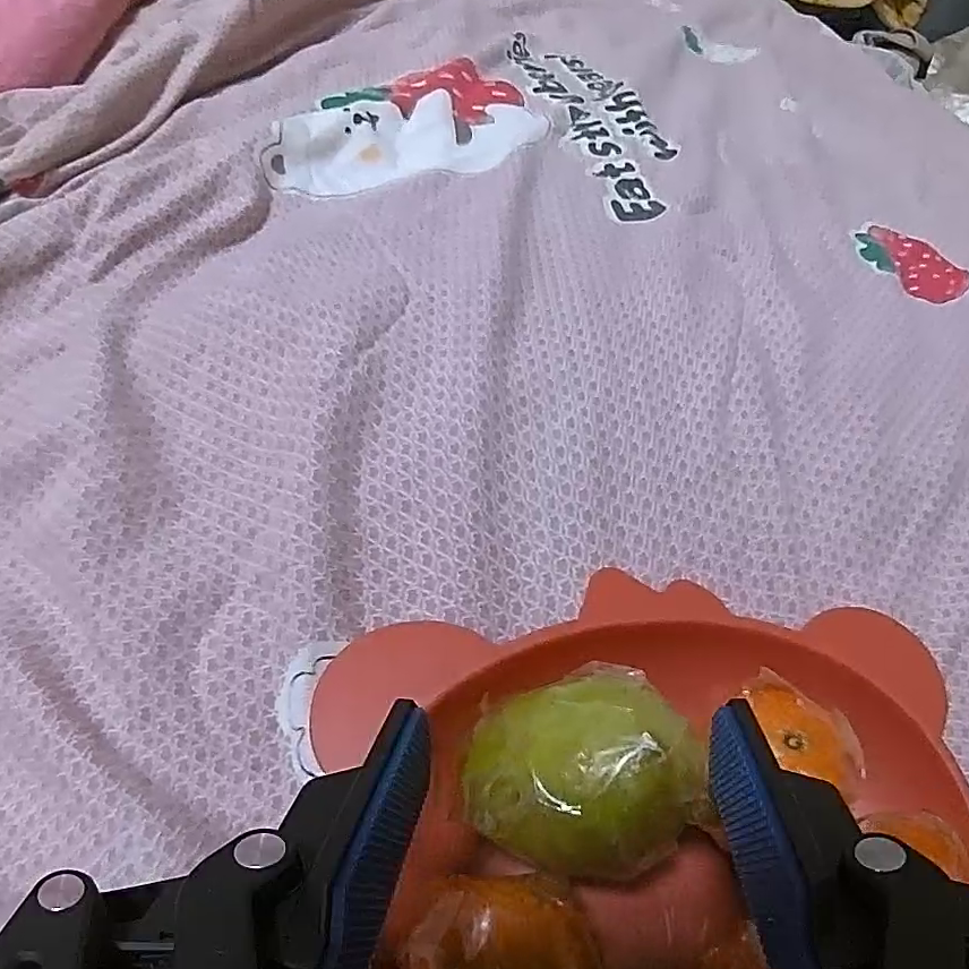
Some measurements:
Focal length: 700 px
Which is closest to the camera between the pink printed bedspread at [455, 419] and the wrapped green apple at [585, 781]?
the wrapped green apple
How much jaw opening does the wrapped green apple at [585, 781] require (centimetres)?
4.4 centimetres
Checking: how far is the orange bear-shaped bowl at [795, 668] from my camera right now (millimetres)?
162 millimetres
